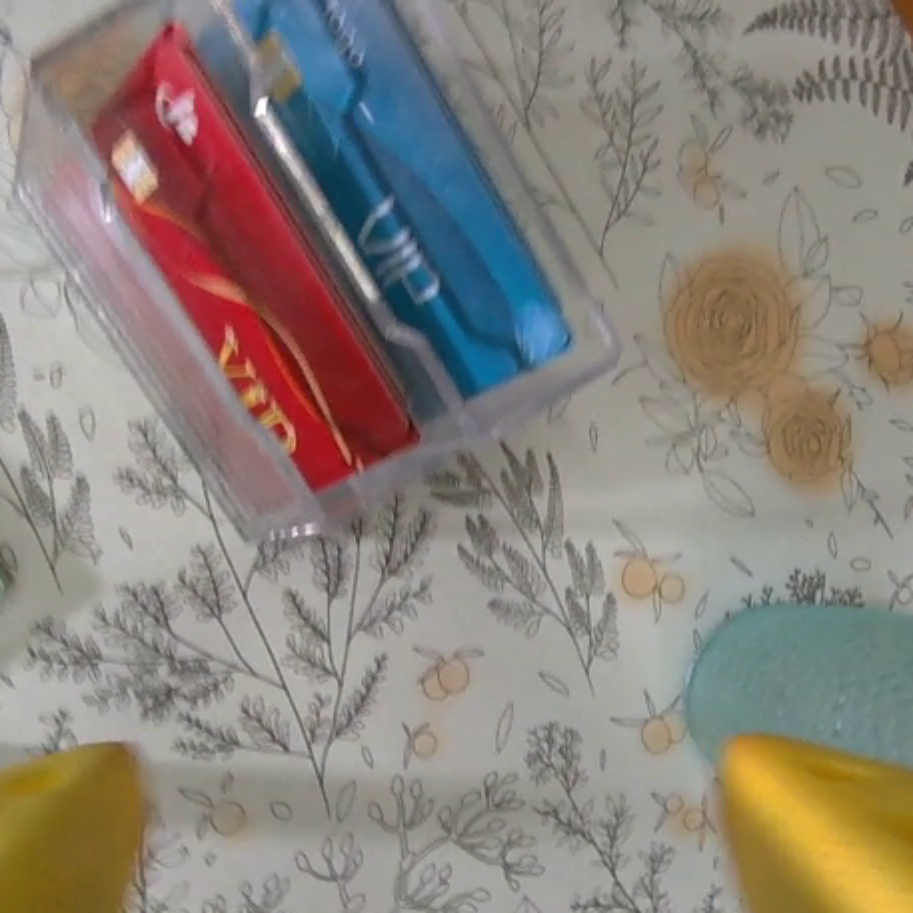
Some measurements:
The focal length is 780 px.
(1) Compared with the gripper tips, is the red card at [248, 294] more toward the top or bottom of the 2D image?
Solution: top
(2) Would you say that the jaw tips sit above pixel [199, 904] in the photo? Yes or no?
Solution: yes
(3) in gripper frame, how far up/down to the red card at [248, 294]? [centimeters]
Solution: up by 3.8 centimeters
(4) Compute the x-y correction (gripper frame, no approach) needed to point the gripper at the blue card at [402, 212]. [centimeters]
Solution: left by 0.5 centimeters, up by 5.4 centimeters
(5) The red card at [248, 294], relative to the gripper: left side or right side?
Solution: left
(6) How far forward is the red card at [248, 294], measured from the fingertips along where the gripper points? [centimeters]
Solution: about 9.2 centimeters
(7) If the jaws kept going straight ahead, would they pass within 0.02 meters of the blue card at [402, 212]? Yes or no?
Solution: no
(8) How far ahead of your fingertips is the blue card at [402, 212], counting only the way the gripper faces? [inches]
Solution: about 3.6 inches
